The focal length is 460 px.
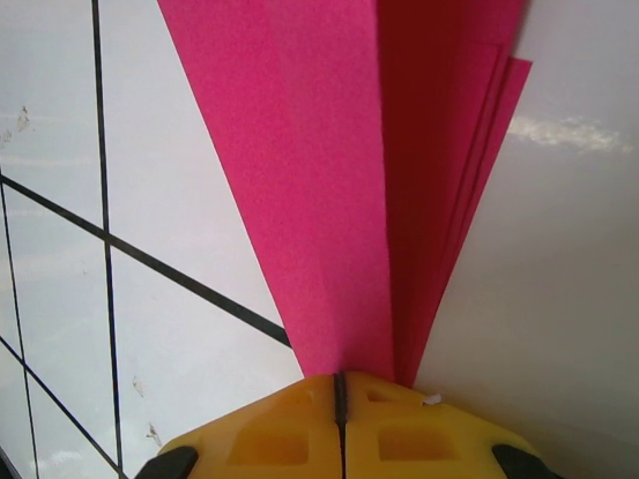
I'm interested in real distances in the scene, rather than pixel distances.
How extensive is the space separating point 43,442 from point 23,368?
0.041m

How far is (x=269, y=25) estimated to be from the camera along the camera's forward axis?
0.074 m

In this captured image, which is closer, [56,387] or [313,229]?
[313,229]

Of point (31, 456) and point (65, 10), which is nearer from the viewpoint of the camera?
point (65, 10)

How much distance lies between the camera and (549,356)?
6.7cm

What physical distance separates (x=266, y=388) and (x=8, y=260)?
0.603 ft

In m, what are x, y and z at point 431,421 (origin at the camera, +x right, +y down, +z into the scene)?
(0.017, 0.028, 0.070)

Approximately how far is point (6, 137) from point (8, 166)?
0.043 feet

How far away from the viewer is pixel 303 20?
0.065 meters

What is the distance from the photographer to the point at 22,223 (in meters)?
0.204

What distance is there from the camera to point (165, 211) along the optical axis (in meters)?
0.127

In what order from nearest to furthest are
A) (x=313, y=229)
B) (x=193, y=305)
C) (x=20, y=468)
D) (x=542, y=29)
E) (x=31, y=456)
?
1. (x=542, y=29)
2. (x=313, y=229)
3. (x=193, y=305)
4. (x=31, y=456)
5. (x=20, y=468)

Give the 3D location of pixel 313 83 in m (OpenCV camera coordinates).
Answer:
(-0.001, -0.023, 0.068)

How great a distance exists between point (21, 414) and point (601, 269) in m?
0.311

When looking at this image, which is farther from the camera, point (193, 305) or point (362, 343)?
point (193, 305)

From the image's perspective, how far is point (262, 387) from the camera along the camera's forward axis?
0.373ft

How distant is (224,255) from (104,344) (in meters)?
0.088

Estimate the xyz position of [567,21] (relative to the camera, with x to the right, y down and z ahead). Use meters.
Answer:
(0.032, -0.028, 0.057)

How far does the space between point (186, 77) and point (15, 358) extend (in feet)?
0.728

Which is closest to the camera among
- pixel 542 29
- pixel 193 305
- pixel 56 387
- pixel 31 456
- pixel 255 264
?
pixel 542 29

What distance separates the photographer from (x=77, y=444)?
0.213m

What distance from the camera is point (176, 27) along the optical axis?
96 millimetres

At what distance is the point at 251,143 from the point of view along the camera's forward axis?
87 millimetres
